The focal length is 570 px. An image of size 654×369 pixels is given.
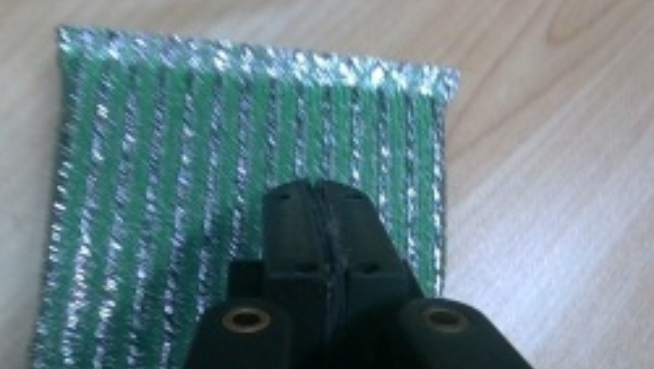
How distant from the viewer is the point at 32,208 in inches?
4.81

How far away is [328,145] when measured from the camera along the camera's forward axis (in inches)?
5.42

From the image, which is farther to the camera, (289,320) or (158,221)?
(158,221)

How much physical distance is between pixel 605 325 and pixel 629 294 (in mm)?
11

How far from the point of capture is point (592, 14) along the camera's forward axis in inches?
6.77

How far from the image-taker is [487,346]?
70 millimetres

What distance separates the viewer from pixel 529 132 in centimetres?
15.5

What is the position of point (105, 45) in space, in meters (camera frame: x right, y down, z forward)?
(-0.054, -0.034, 0.135)

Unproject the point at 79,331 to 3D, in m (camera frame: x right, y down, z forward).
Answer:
(-0.053, 0.031, 0.115)

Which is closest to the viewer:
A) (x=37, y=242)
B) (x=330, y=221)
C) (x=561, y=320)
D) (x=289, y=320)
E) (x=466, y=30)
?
(x=289, y=320)

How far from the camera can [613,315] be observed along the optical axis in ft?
0.474

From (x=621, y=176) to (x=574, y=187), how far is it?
1.4 centimetres

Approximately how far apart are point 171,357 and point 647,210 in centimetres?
12.5

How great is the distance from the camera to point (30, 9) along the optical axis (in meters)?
0.137

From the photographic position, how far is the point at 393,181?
14.2 centimetres

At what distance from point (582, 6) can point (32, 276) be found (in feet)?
0.533

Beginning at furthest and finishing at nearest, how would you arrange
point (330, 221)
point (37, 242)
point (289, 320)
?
point (37, 242) → point (330, 221) → point (289, 320)

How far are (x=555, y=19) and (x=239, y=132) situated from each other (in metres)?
0.096

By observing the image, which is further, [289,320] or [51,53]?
[51,53]

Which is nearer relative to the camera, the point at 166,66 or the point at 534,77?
the point at 166,66

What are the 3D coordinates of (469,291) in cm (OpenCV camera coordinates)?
(3.3, 2.6, 13.8)

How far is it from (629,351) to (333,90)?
9.5cm

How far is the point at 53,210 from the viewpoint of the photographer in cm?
12.1
